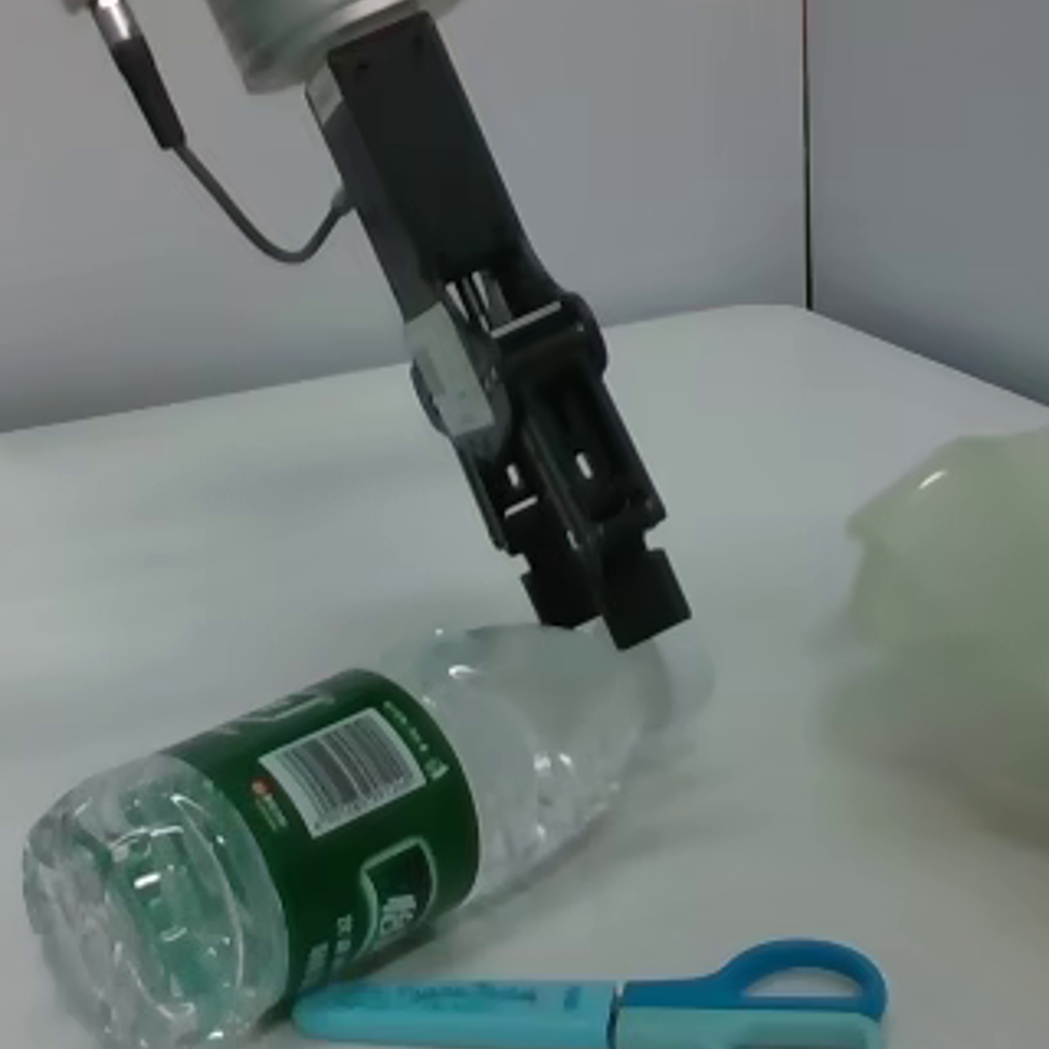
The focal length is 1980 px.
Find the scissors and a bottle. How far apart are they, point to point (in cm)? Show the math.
Scissors: at (699, 1024), depth ≈ 40.5 cm
Bottle: at (217, 876), depth ≈ 39.3 cm
Gap across the image ≈ 10.2 cm
Depth gap = 40.5 - 39.3 = 1.2 cm
Straight-line distance = sqrt(gap across the image^2 + depth gap^2) = sqrt(10.2^2 + 1.2^2) = 10.3 cm
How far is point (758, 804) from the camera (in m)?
0.503
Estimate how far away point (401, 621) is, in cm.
63.1
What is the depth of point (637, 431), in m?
0.788
